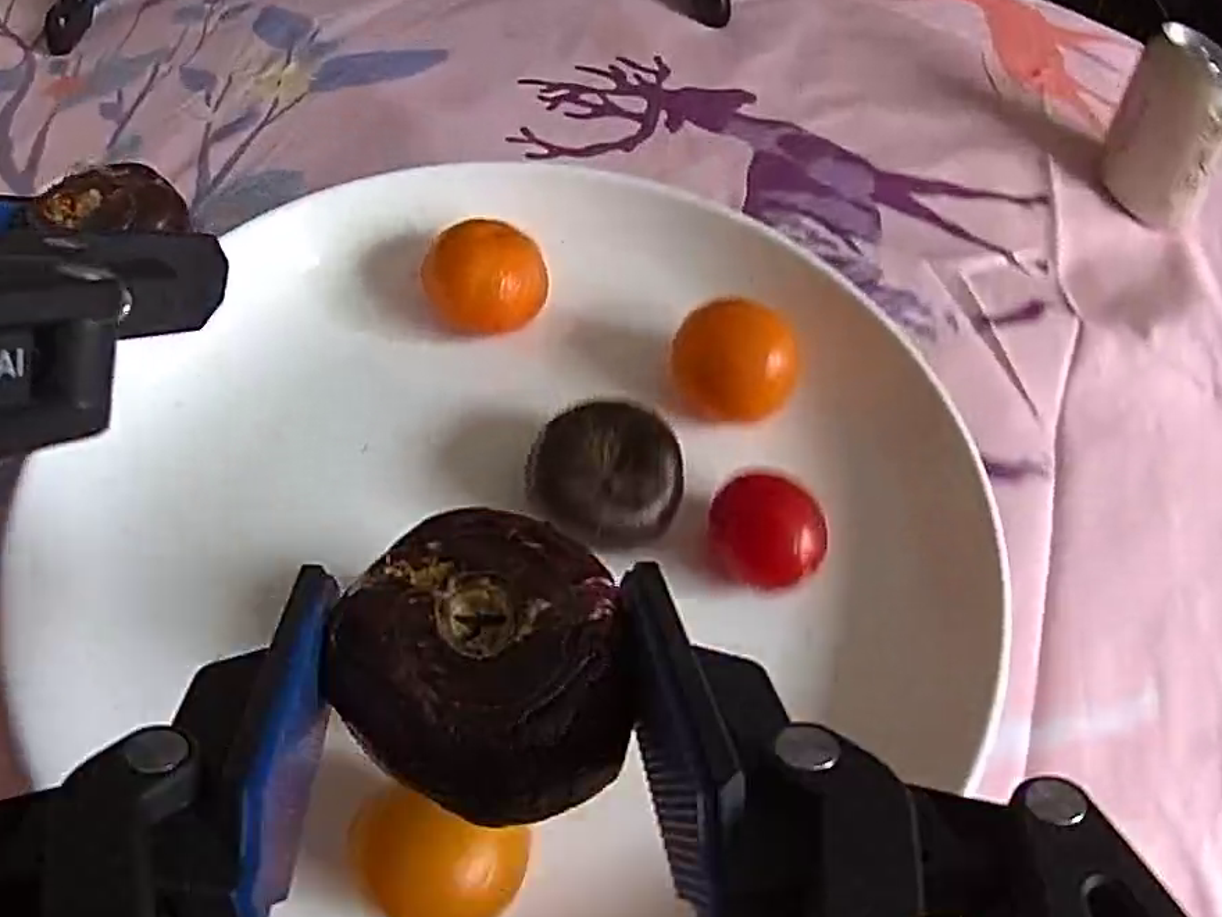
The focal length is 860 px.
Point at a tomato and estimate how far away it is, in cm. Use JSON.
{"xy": [771, 534], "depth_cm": 19.7}
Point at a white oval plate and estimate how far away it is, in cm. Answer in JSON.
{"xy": [315, 421], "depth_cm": 24.7}
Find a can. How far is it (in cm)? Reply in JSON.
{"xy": [1187, 102], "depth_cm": 27.4}
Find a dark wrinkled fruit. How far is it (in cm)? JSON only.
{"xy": [470, 653], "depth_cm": 10.5}
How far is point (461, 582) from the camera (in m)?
0.112
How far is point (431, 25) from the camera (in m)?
0.409
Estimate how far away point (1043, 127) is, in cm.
36.6
